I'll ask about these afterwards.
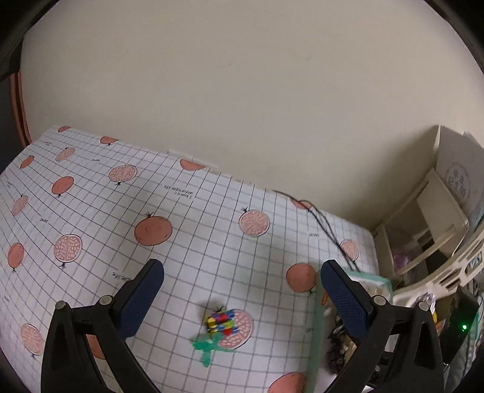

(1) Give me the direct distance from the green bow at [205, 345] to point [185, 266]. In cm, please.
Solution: About 13.5 centimeters.
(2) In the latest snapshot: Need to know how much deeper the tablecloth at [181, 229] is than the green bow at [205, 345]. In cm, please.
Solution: About 12.8 centimeters.
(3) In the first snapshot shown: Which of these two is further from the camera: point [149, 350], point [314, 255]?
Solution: Point [314, 255].
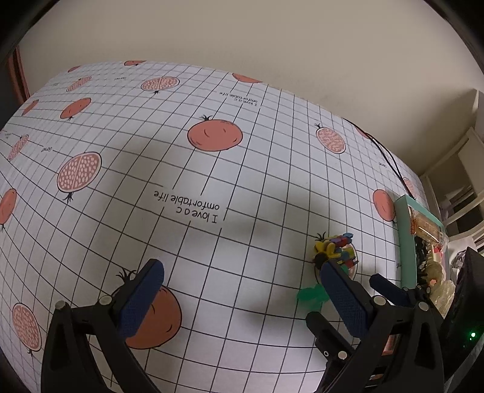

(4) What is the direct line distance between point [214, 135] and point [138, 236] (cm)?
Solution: About 15.2 centimeters.
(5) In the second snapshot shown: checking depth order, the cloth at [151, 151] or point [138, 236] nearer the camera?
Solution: Point [138, 236].
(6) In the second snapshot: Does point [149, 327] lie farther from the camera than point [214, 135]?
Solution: Nope.
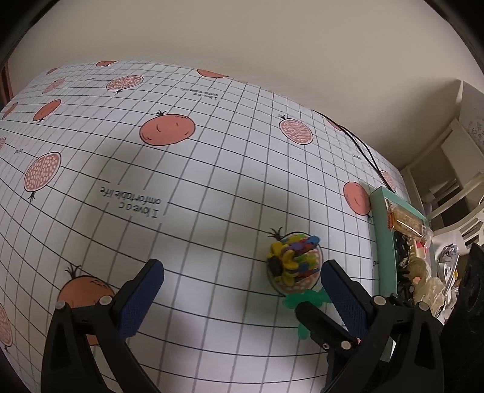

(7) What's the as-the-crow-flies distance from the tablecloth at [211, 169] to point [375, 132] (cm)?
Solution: About 49.2 centimeters.
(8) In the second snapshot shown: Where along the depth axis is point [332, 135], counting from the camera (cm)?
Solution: About 29.2 centimeters.
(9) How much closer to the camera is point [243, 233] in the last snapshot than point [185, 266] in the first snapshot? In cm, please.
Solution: 11.7 centimeters.
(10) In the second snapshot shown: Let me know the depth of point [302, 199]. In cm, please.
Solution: About 20.8 centimeters.
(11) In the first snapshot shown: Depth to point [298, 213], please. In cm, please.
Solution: About 43.9 centimeters.
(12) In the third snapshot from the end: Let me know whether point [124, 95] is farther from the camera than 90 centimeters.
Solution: Nope.
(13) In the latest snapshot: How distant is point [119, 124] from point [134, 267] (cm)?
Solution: About 18.3 centimeters.
